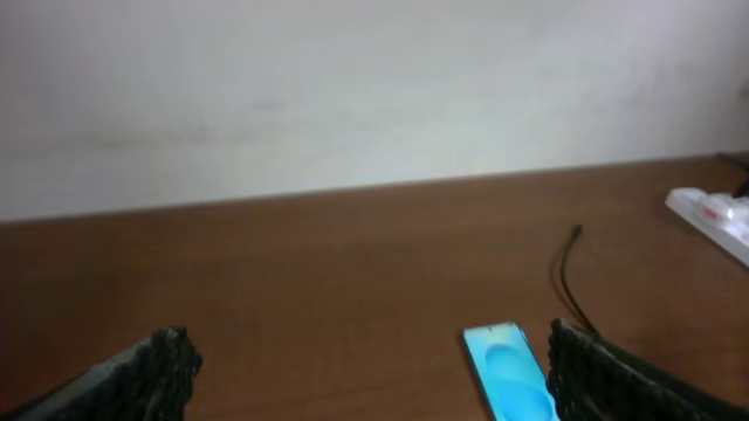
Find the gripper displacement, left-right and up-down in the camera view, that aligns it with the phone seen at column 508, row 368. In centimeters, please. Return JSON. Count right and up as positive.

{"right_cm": 14.4, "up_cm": -26.1}

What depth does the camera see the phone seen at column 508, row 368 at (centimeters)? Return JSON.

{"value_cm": 40.9}

